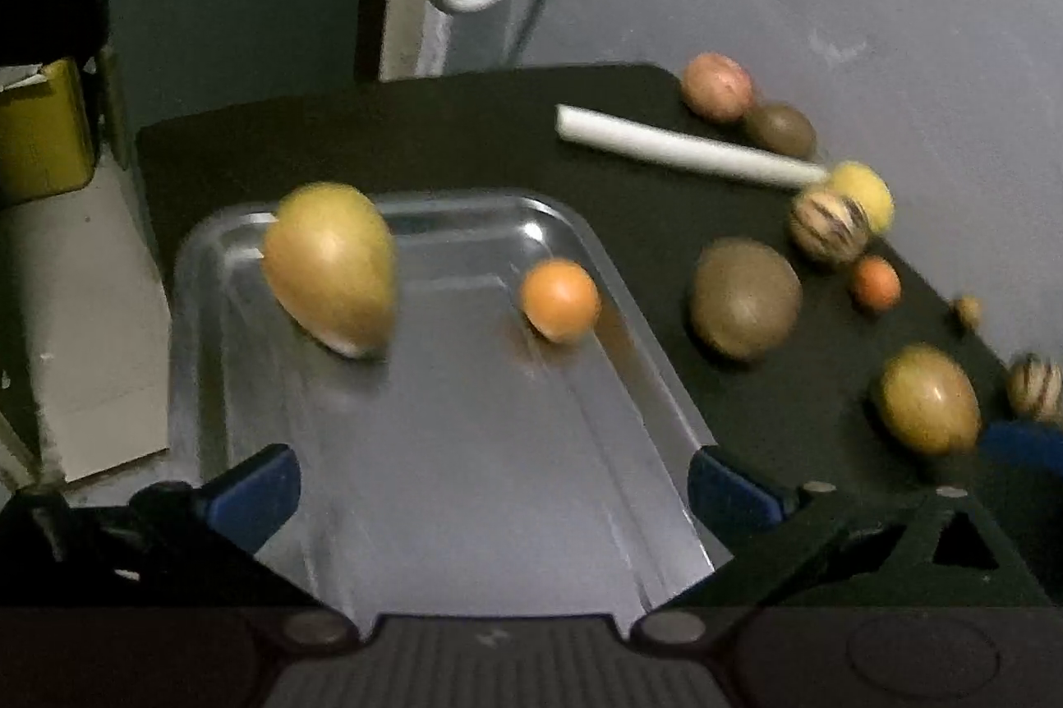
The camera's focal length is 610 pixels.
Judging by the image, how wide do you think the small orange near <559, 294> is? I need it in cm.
Approximately 3.2 cm.
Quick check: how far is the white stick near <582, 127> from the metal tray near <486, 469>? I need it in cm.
Approximately 24.5 cm.
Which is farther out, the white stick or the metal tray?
The white stick.
